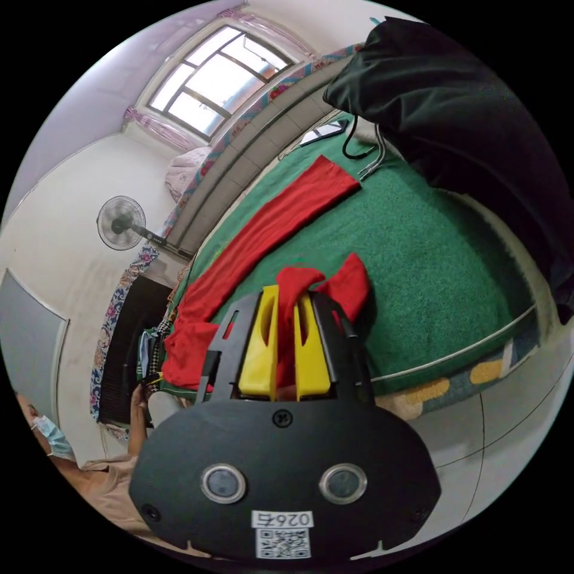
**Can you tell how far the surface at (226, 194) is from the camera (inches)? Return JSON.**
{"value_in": 49.2}

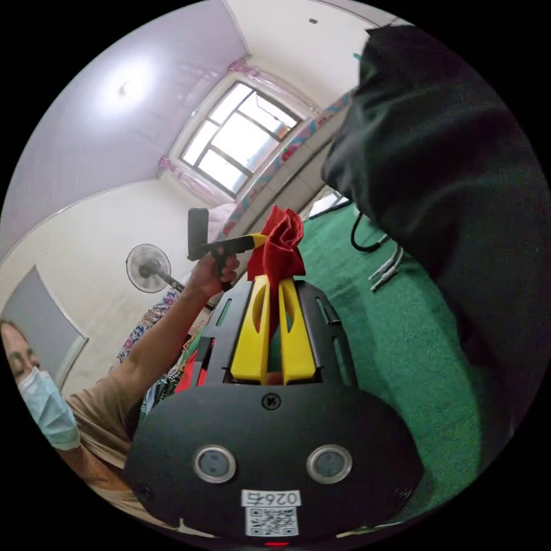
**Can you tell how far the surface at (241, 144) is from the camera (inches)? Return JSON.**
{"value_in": 102.2}

